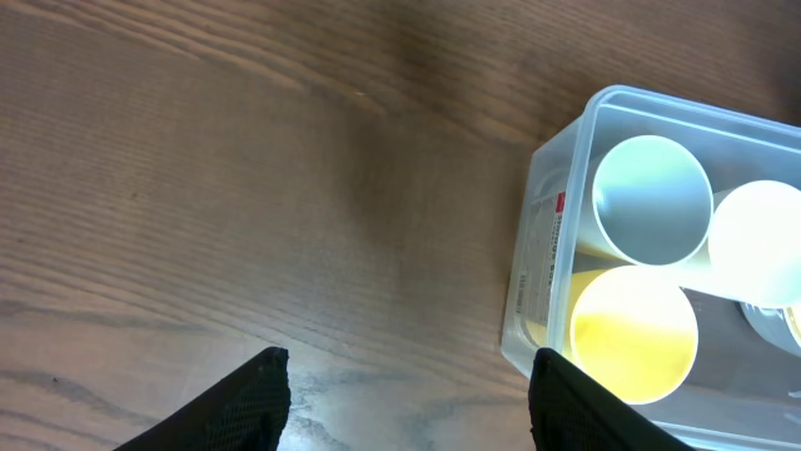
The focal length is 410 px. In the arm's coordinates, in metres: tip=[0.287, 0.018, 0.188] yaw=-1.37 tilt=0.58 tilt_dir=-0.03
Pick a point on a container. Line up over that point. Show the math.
Container: at (732, 409)
Where the gripper would land: (358, 302)
Gap right in the image ~ 0.300 m
Gap up in the image ~ -0.085 m
Image right, in the arm's axes = (cos(yaw), sin(yaw)) = (cos(-1.37), sin(-1.37)) = (0.199, -0.980)
Image up, in the arm's axes = (-sin(yaw), cos(yaw)) = (0.980, 0.199)
Move = gap right * image right + gap up * image up = 0.300 * (0.199, -0.980) + (-0.085) * (0.980, 0.199) = (-0.024, -0.311) m
Goal = tip + move = (0.287, 0.018) + (-0.024, -0.311) = (0.263, -0.293) m
Distance to move = sqrt((-0.024)**2 + (-0.311)**2) = 0.312 m
Lined up before the move (within 0.02 m)? 0.312 >= 0.02, so no
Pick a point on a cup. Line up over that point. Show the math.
Cup: at (646, 204)
Where the gripper would land: (358, 302)
Gap right in the image ~ 0.178 m
Gap up in the image ~ 0.067 m
Image right, in the arm's axes = (cos(yaw), sin(yaw)) = (cos(-1.37), sin(-1.37)) = (0.199, -0.980)
Image up, in the arm's axes = (-sin(yaw), cos(yaw)) = (0.980, 0.199)
Move = gap right * image right + gap up * image up = 0.178 * (0.199, -0.980) + 0.067 * (0.980, 0.199) = (0.101, -0.161) m
Goal = tip + move = (0.287, 0.018) + (0.101, -0.161) = (0.388, -0.143) m
Distance to move = sqrt(0.101**2 + (-0.161)**2) = 0.190 m
Lined up before the move (within 0.02 m)? 0.190 >= 0.02, so no
